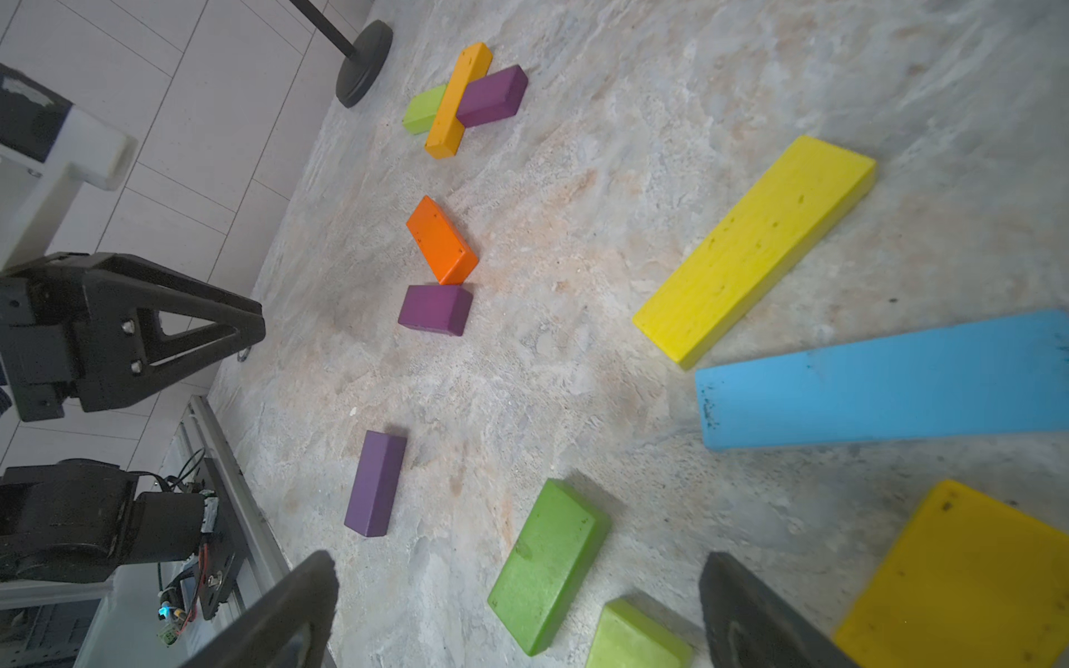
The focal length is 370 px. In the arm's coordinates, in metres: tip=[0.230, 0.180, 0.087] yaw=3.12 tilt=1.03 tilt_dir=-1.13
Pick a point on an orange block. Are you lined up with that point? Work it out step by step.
Orange block: pixel (447, 251)
Where the gripper would land if lowered vertically: (635, 555)
Gap right in the image ≈ -0.109 m
Gap up in the image ≈ 0.179 m
Image right, in the arm's axes = (cos(yaw), sin(yaw)) = (cos(3.12), sin(3.12)) = (-1.000, 0.022)
Image up, in the arm's axes = (-sin(yaw), cos(yaw)) = (-0.022, -1.000)
Move = gap right × image right + gap up × image up = -0.109 × (-1.000, 0.022) + 0.179 × (-0.022, -1.000) = (0.105, -0.181) m
New position = tip + move = (0.230, 0.180) + (0.105, -0.181) = (0.335, -0.001) m
Distance to move = √(0.105² + (-0.181)²) = 0.209 m
Lined up (within 0.02 m)? 0.209 ≥ 0.02, so no
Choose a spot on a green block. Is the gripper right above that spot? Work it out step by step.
Green block: pixel (565, 527)
Where the gripper would land if lowered vertically: (635, 555)
Gap right in the image ≈ -0.025 m
Gap up in the image ≈ 0.010 m
Image right, in the arm's axes = (cos(yaw), sin(yaw)) = (cos(3.12), sin(3.12)) = (-1.000, 0.022)
Image up, in the arm's axes = (-sin(yaw), cos(yaw)) = (-0.022, -1.000)
Move = gap right × image right + gap up × image up = -0.025 × (-1.000, 0.022) + 0.010 × (-0.022, -1.000) = (0.025, -0.011) m
New position = tip + move = (0.230, 0.180) + (0.025, -0.011) = (0.255, 0.169) m
Distance to move = √(0.025² + (-0.011)²) = 0.027 m
Lined up (within 0.02 m)? 0.027 ≥ 0.02, so no
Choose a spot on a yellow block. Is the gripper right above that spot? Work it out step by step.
Yellow block: pixel (818, 179)
Where the gripper would land if lowered vertically: (635, 555)
Gap right in the image ≈ 0.091 m
Gap up in the image ≈ 0.119 m
Image right, in the arm's axes = (cos(yaw), sin(yaw)) = (cos(3.12), sin(3.12)) = (-1.000, 0.022)
Image up, in the arm's axes = (-sin(yaw), cos(yaw)) = (-0.022, -1.000)
Move = gap right × image right + gap up × image up = 0.091 × (-1.000, 0.022) + 0.119 × (-0.022, -1.000) = (-0.094, -0.117) m
New position = tip + move = (0.230, 0.180) + (-0.094, -0.117) = (0.136, 0.063) m
Distance to move = √((-0.094)² + (-0.117)²) = 0.150 m
Lined up (within 0.02 m)? 0.150 ≥ 0.02, so no
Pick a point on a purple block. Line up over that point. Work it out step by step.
Purple block: pixel (491, 98)
Where the gripper would land if lowered vertically: (635, 555)
Gap right in the image ≈ -0.067 m
Gap up in the image ≈ 0.293 m
Image right, in the arm's axes = (cos(yaw), sin(yaw)) = (cos(3.12), sin(3.12)) = (-1.000, 0.022)
Image up, in the arm's axes = (-sin(yaw), cos(yaw)) = (-0.022, -1.000)
Move = gap right × image right + gap up × image up = -0.067 × (-1.000, 0.022) + 0.293 × (-0.022, -1.000) = (0.061, -0.294) m
New position = tip + move = (0.230, 0.180) + (0.061, -0.294) = (0.291, -0.114) m
Distance to move = √(0.061² + (-0.294)²) = 0.300 m
Lined up before the move (within 0.02 m)? 0.300 ≥ 0.02, so no
